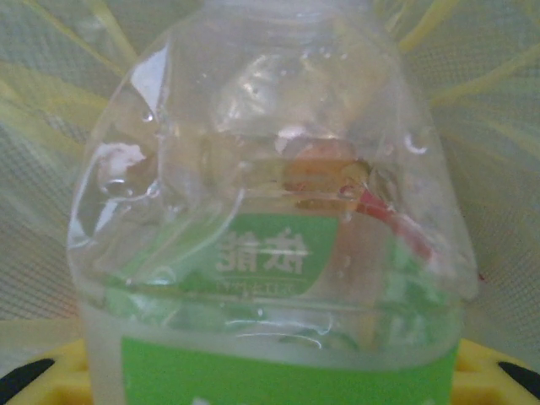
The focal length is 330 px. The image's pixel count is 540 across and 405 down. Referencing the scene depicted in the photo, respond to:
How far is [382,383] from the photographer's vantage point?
5.7 centimetres

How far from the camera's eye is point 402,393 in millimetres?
56

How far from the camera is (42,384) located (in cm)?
5.5

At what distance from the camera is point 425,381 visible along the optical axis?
59 mm

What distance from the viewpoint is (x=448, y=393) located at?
0.191ft
